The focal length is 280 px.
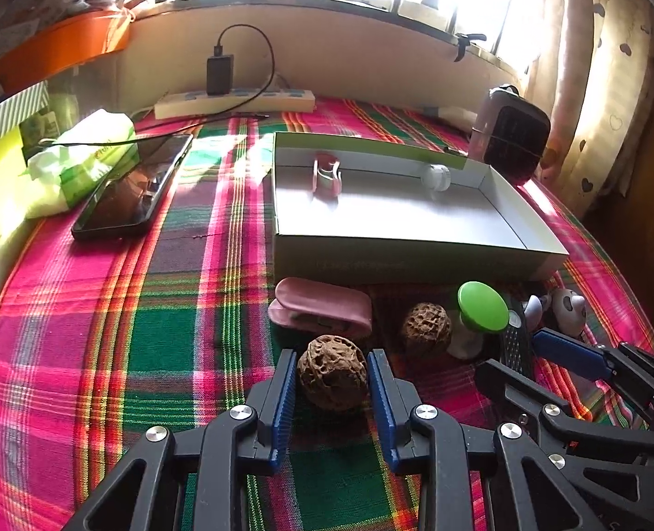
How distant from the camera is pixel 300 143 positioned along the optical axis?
0.778 feet

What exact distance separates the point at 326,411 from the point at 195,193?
0.617 ft

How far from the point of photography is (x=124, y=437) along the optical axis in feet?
0.27

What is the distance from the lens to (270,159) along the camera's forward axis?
0.26 m

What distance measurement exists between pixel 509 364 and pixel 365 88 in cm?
56.4

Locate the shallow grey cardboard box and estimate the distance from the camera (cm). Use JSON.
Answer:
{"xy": [405, 253], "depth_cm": 15.0}

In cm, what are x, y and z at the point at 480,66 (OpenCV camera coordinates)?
(35.0, -47.4, 47.0)

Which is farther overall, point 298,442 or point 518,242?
point 518,242

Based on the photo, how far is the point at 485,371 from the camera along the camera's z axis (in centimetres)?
11.3

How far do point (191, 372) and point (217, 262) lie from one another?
0.230 feet

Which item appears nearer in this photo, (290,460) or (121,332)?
(290,460)

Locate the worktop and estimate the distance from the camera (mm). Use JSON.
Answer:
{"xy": [101, 322], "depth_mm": 118}

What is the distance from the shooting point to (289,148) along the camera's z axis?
0.782 ft

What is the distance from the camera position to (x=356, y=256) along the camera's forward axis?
148mm

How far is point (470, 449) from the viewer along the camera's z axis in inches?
2.32

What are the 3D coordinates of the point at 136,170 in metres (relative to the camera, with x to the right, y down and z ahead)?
(-0.180, -0.094, 0.216)

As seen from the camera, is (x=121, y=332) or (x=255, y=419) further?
(x=121, y=332)

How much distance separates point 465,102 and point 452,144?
0.23 metres

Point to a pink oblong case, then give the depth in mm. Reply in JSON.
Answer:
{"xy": [321, 309], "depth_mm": 122}

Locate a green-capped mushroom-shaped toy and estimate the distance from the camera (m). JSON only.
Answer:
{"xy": [482, 306], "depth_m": 0.129}

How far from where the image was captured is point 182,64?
1.233 feet
